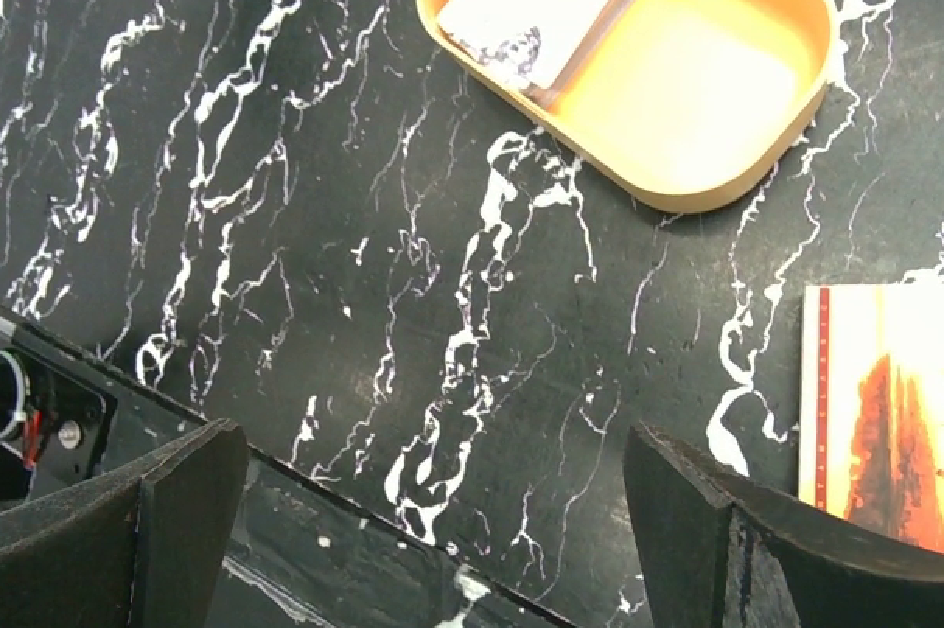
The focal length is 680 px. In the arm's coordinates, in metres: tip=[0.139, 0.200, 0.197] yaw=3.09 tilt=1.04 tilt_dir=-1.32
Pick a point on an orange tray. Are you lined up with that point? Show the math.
Orange tray: pixel (681, 109)
Spot straight below the gripper: (620, 426)
Error right in the image ≈ 0.034 m
Error up in the image ≈ 0.144 m
Image right, in the arm's axes = (cos(yaw), sin(yaw)) = (cos(3.09), sin(3.09)) = (-0.999, 0.052)
Image up, in the arm's axes = (-sin(yaw), cos(yaw)) = (-0.052, -0.999)
Move = error right · image right + error up · image up = 0.034 · (-0.999, 0.052) + 0.144 · (-0.052, -0.999) = (-0.041, -0.142) m
Goal = tip + move = (0.139, 0.200) + (-0.041, -0.142) = (0.098, 0.058) m
Length of the move = √((-0.041)² + (-0.142)²) = 0.148 m
Lined up (within 0.02 m)? 0.148 ≥ 0.02, so no
